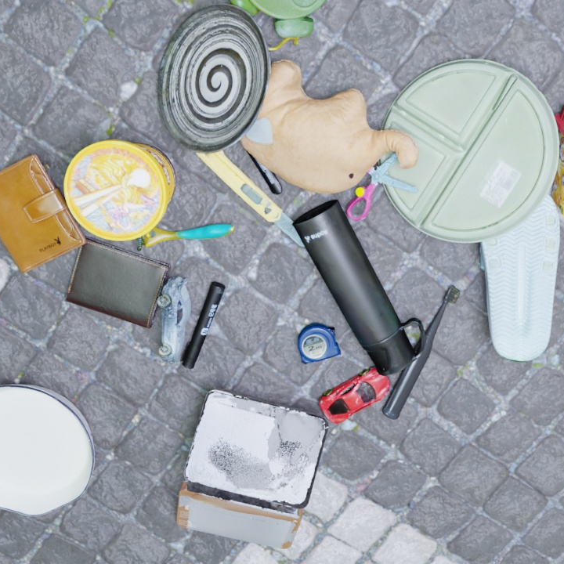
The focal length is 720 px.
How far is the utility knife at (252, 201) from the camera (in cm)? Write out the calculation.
Edges: (208, 153), (303, 245)
Physical size across the view ≈ 17.6 cm
Size in pixels = sqrt((303 - 208)^2 + (245 - 153)^2) = 132 px
Depth = focal length * physical size / size in pixels = 720 * 17.6 / 132 = 96.0 cm
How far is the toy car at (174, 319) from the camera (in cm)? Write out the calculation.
Edges: (174, 276), (175, 363)
Physical size across the view ≈ 11.7 cm
Size in pixels = sqrt((175 - 174)^2 + (363 - 276)^2) = 87 px
Depth = focal length * physical size / size in pixels = 720 * 11.7 / 87 = 96.8 cm
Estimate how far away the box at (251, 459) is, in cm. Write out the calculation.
Edges: (268, 403), (233, 539)
Physical size across the view ≈ 19.9 cm
Size in pixels = sqrt((268 - 233)^2 + (539 - 403)^2) = 140 px
Depth = focal length * physical size / size in pixels = 720 * 19.9 / 140 = 102.3 cm
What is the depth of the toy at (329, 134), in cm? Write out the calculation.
Edges: (264, 96), (416, 163)
Physical size across the view ≈ 20.6 cm
Size in pixels = sqrt((416 - 264)^2 + (163 - 96)^2) = 166 px
Depth = focal length * physical size / size in pixels = 720 * 20.6 / 166 = 89.3 cm
